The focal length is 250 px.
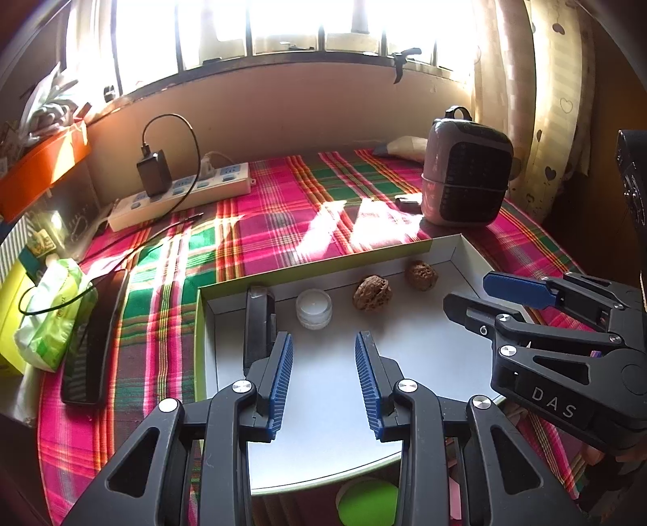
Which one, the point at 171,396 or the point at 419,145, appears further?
the point at 419,145

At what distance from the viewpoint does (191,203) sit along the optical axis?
319mm

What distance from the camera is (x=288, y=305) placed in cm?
20.1

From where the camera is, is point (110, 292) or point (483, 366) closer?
point (483, 366)

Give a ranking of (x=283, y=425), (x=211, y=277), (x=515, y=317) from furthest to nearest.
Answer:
(x=211, y=277) → (x=283, y=425) → (x=515, y=317)

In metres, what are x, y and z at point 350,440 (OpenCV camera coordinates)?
(0.017, 0.102, 0.129)

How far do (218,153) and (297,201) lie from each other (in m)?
0.195

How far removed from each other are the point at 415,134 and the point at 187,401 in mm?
640

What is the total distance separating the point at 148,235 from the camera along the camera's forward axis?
28.5 cm

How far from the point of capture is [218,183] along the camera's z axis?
31.9 cm

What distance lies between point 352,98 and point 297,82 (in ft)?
0.392

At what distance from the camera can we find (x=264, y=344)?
0.150 m

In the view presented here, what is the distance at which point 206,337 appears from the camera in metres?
0.160

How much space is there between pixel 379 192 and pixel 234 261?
0.739 feet

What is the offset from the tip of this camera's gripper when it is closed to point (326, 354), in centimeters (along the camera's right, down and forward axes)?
(0.3, 2.2, 4.1)

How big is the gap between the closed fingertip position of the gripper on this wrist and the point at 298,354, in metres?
0.050

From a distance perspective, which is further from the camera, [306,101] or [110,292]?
[306,101]

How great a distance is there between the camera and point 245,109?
382 mm

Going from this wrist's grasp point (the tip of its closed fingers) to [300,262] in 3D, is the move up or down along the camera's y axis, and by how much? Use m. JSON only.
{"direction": "up", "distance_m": 0.046}

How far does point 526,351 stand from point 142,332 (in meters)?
0.268

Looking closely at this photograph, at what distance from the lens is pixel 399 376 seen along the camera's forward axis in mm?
85

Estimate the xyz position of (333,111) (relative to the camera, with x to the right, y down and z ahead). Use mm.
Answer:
(20, -331, 429)

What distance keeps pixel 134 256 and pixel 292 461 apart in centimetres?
29.4

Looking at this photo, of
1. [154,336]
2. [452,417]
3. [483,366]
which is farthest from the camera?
[154,336]

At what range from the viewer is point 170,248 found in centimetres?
26.1

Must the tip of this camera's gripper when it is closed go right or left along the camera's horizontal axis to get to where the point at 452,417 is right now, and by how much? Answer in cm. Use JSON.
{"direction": "right", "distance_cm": 4.2}

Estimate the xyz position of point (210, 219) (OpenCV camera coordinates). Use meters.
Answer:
(-0.147, -0.072, 0.295)
